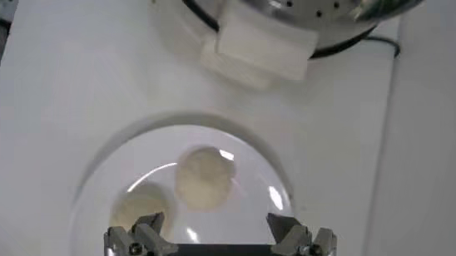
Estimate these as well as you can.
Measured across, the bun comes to 85 millimetres.
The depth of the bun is 398 millimetres.
